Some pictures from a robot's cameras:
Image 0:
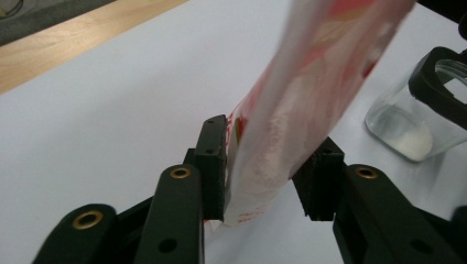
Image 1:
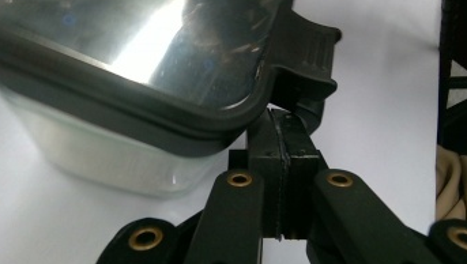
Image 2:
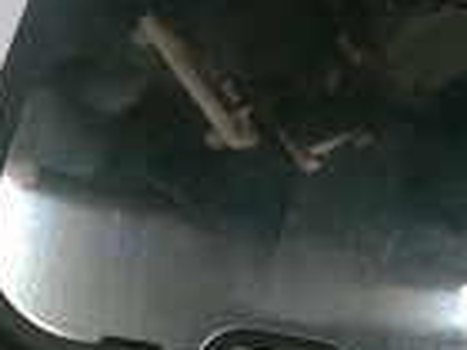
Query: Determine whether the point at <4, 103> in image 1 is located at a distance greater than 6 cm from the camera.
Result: yes
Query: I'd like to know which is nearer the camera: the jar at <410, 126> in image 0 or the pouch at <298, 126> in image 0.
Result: pouch
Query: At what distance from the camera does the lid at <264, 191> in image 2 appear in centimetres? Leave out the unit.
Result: 8.2
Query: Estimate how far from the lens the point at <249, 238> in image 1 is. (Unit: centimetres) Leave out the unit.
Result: 5.6
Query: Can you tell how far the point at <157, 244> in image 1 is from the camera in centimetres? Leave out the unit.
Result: 5.7
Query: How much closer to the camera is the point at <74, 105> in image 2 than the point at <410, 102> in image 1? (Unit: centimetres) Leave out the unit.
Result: 14.6
